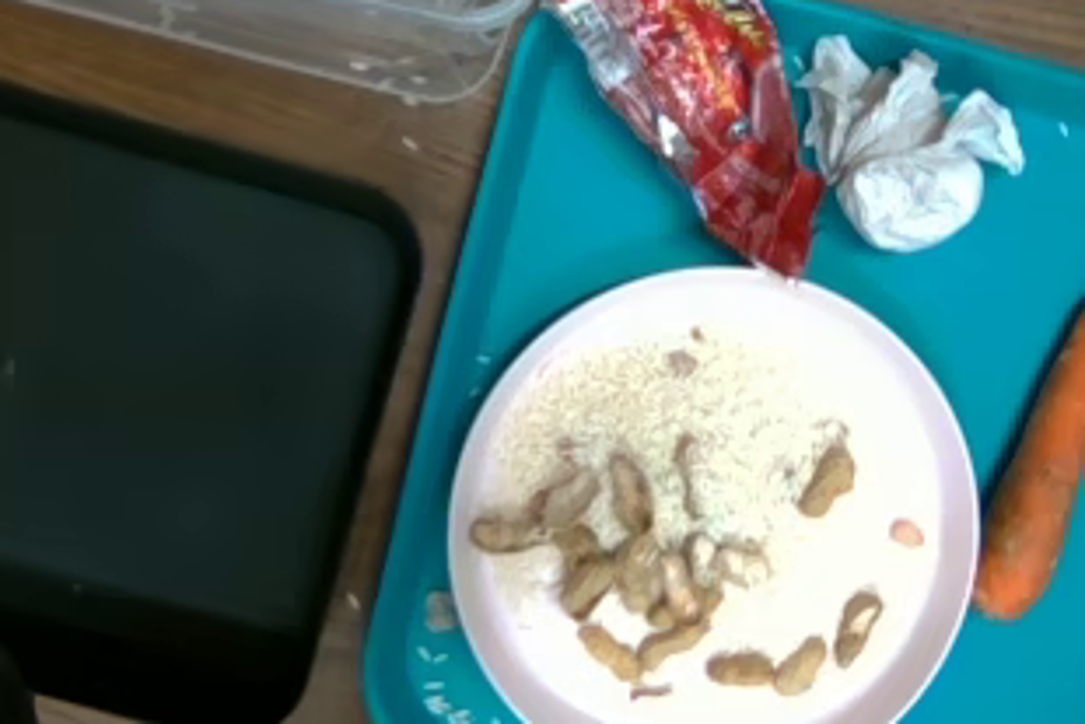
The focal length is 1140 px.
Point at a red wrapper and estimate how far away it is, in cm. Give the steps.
Location: (663, 12)
Edge pixels: (645, 140), (778, 56)
Apparent size = sqrt((778 - 645)^2 + (140 - 56)^2) = 157 px
Physical size: about 5.5 cm
Distance = focal length * physical size / apparent size = 1140 * 5.5 / 157 = 39.9 cm
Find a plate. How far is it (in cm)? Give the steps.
Location: (568, 704)
Edge pixels: (449, 533), (978, 533)
Apparent size = 978 - 449 = 529 px
Physical size: about 18.6 cm
Distance = focal length * physical size / apparent size = 1140 * 18.6 / 529 = 40.1 cm
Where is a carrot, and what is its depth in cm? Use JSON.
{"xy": [1037, 491], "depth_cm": 40.0}
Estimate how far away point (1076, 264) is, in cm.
42.3
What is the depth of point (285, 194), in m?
0.401
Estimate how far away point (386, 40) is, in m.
0.383
